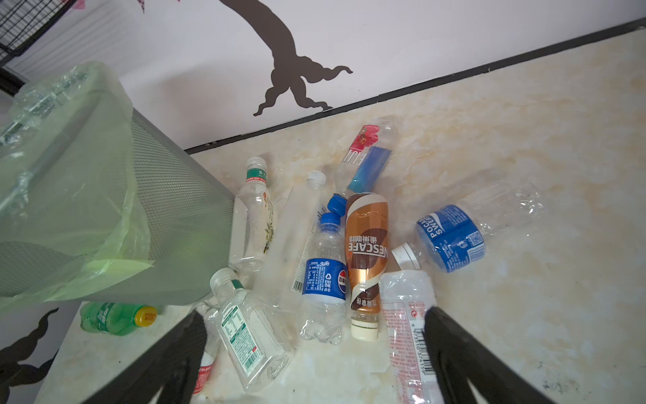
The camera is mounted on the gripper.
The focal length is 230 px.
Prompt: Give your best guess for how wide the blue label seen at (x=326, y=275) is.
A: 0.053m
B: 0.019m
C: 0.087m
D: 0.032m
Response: A

